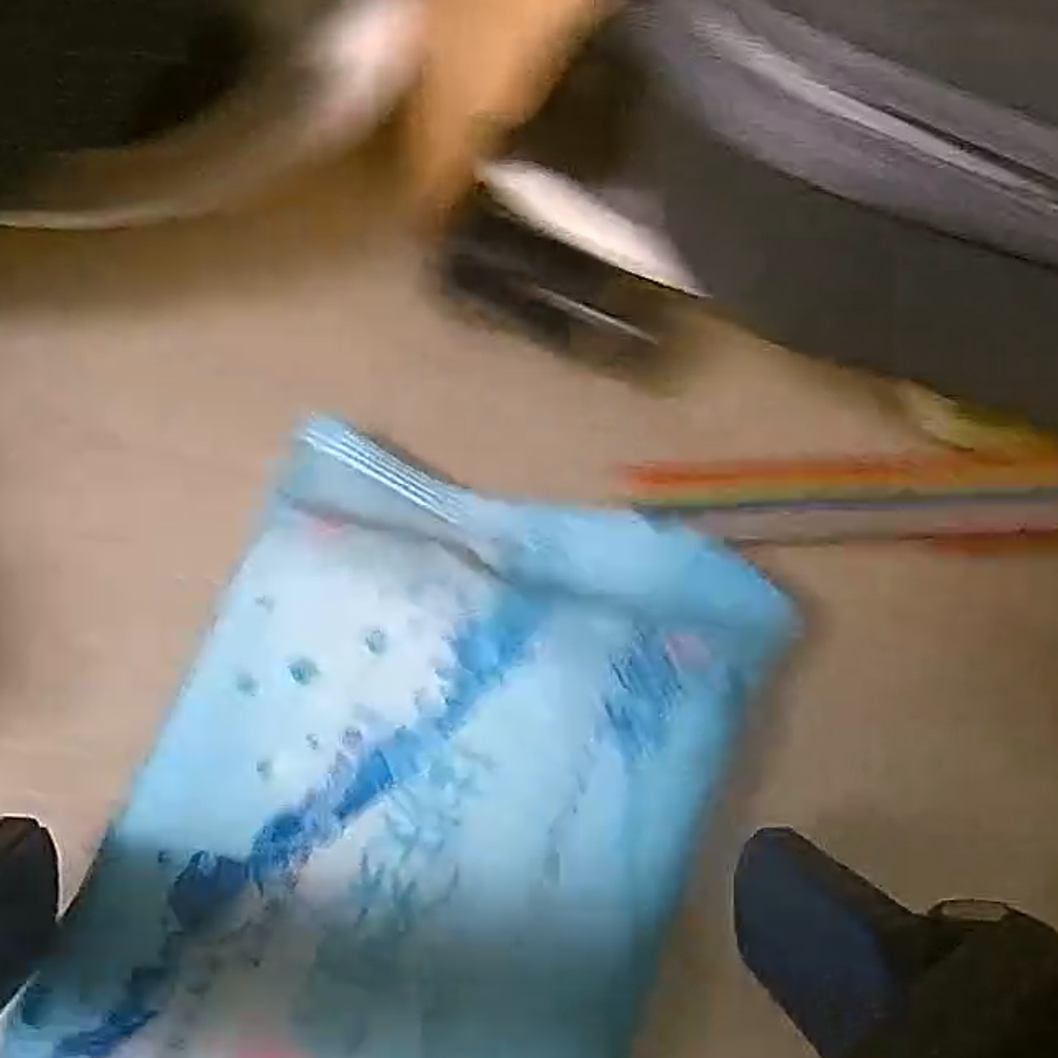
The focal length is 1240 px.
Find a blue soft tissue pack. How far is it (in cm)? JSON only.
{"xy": [216, 1004], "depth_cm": 14.7}
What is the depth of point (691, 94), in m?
0.15
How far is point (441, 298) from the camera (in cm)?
20.5
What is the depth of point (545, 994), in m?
0.15
